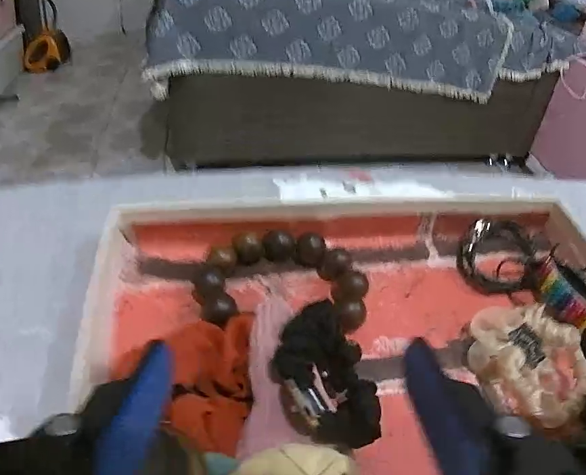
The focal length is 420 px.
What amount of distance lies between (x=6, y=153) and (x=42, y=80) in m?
0.92

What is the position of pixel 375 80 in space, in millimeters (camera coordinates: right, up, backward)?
(296, 557, -1385)

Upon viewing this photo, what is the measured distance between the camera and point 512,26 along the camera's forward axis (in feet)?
4.30

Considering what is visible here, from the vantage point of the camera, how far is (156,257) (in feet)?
0.84

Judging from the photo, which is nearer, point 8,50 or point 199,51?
point 199,51

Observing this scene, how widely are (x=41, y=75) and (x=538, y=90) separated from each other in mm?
2887

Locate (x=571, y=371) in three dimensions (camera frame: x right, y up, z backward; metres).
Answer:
(0.160, -0.078, -0.192)

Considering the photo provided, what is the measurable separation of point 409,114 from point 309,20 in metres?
0.56

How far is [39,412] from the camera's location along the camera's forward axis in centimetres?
16.8

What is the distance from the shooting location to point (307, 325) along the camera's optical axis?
179mm

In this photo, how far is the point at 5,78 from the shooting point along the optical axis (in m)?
2.05

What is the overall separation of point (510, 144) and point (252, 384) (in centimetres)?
195.9

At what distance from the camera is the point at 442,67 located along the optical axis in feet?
4.56

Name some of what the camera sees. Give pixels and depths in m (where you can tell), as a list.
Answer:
- bed [337,31]: 1.239 m
- white-rimmed tray [101,301]: 0.201 m
- black scrunchie [324,390]: 0.160 m
- orange scrunchie [209,384]: 0.161 m
- wooden bead bracelet [285,272]

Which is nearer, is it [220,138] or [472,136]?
[220,138]

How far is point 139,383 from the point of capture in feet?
0.31

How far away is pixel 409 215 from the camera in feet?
0.92

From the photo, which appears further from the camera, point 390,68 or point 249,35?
point 390,68
